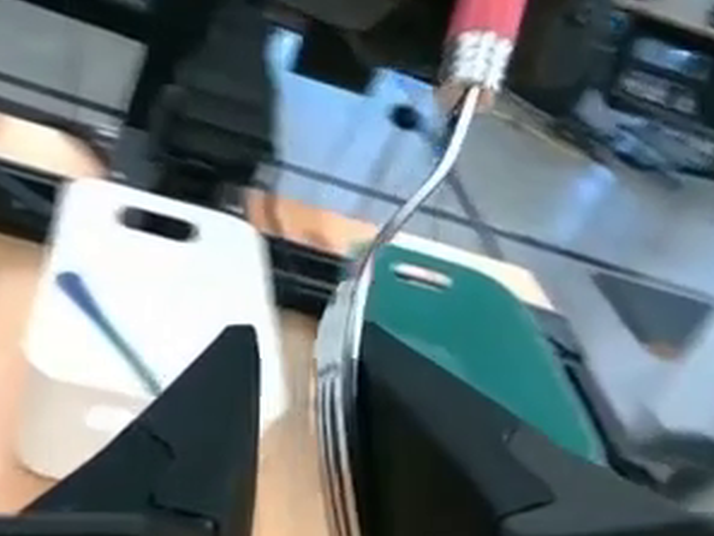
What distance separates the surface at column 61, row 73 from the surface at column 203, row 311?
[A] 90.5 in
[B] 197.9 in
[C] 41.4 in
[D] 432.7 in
[A]

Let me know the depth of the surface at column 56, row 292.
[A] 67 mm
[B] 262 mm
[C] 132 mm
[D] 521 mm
[D]

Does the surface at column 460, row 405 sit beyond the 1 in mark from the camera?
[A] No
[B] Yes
[B]

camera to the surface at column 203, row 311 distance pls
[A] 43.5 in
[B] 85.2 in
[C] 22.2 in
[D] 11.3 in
[C]

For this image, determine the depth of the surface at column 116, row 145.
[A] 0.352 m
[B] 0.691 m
[B]

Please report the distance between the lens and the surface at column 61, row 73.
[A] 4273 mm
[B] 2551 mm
[B]

